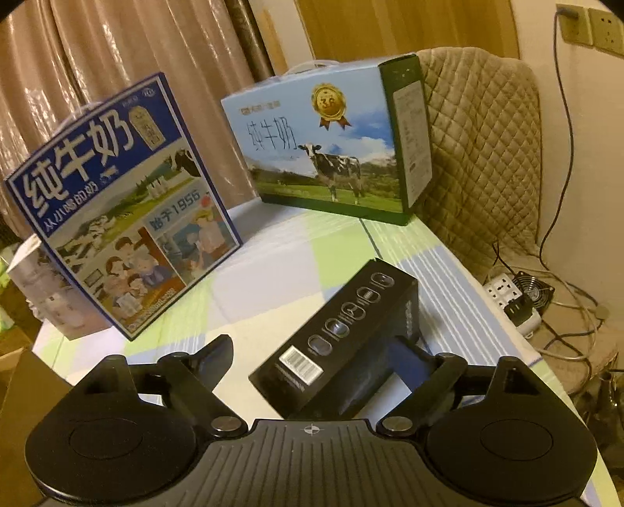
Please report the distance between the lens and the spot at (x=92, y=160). Around 24cm
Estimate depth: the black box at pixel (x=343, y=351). Around 17cm
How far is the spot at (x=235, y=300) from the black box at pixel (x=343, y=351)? Around 21cm
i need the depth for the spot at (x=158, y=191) Around 31cm
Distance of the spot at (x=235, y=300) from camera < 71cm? Yep
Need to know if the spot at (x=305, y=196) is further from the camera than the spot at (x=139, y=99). Yep
